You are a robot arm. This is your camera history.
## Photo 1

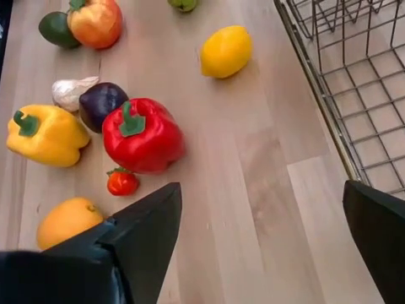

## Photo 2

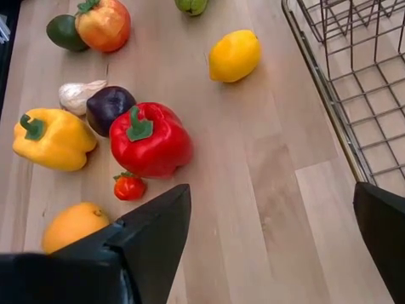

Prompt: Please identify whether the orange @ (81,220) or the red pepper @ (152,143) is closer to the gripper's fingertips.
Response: red pepper

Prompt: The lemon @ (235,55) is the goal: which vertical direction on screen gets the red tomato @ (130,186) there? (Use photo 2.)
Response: up

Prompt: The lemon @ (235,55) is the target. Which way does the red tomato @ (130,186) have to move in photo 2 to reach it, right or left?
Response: right

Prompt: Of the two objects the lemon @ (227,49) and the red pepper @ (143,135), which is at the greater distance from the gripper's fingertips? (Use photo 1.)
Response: lemon

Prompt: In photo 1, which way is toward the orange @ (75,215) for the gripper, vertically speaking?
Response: down

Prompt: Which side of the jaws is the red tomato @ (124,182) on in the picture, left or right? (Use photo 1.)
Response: left

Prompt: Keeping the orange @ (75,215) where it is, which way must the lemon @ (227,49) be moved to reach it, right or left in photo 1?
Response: left

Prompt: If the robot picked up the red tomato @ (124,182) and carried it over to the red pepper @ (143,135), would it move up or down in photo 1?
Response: up

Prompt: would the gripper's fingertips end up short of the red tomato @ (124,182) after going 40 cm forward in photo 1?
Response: no

